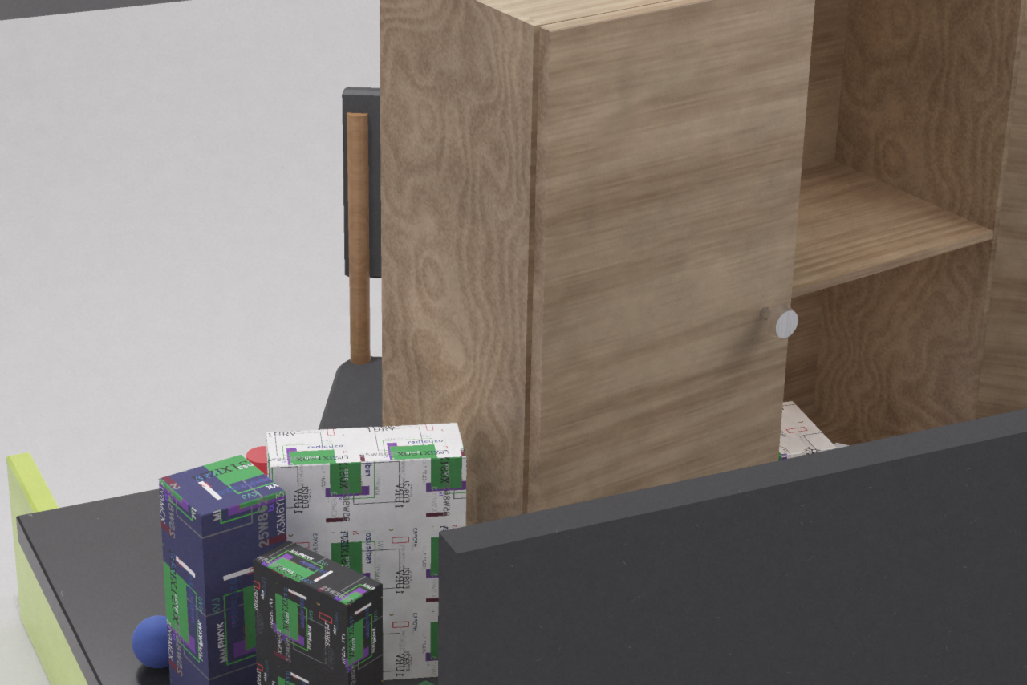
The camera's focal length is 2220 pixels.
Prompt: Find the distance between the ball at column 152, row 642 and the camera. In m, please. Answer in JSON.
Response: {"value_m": 1.80}

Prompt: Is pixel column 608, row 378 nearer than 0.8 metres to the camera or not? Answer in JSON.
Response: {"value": false}

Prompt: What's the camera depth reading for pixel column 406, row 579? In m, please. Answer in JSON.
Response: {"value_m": 1.77}

